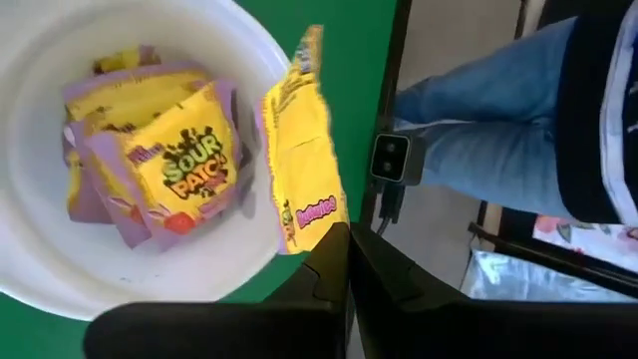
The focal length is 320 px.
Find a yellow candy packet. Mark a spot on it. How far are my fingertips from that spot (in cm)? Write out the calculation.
Where the fingertips would meet: pixel (351, 238), depth ≈ 11.0 cm
Yellow candy packet: pixel (175, 160), depth ≈ 17.0 cm
Ahead = object depth − fingertip depth = 17.0 − 11.0 = 6.0 cm
Right of the fingertips ≈ -8.7 cm
Down from the fingertips ≈ -3.1 cm
Distance = √(ahead² + right² + down²) = √(6.0² + (-8.7)² + (-3.1)²) = 11.0 cm
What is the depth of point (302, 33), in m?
0.276
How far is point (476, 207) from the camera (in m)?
1.806
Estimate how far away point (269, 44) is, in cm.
15.4
